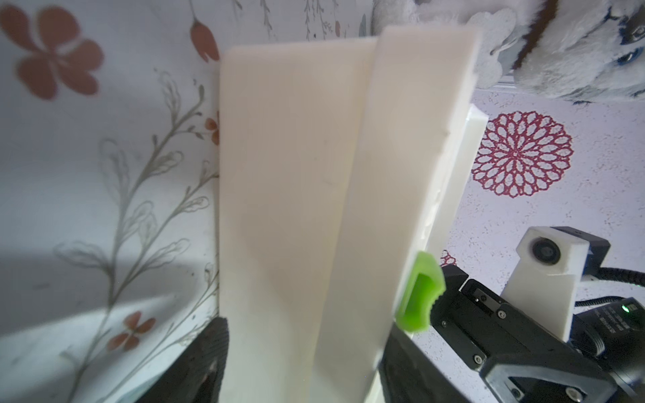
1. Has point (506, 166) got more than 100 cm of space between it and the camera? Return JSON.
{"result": false}
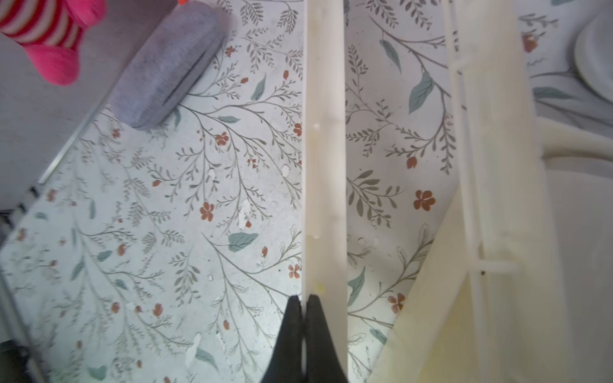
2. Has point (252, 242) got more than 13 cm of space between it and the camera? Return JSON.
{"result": true}
